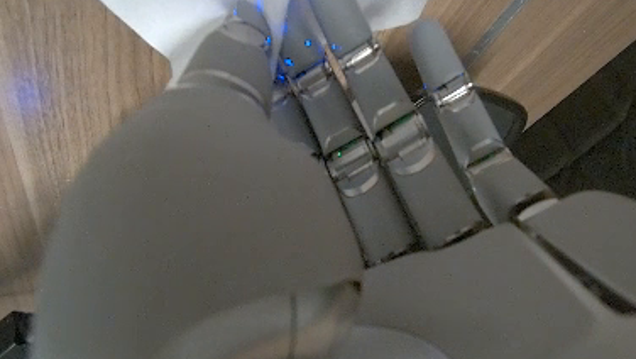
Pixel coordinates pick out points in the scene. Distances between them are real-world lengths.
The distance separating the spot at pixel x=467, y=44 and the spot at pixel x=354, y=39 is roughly 10.6 inches.
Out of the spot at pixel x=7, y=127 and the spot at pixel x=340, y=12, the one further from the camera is the spot at pixel x=7, y=127.
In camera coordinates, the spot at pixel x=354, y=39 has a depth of 4.3 inches.
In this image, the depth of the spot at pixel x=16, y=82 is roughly 9.2 inches.
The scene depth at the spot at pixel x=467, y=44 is 13.1 inches.
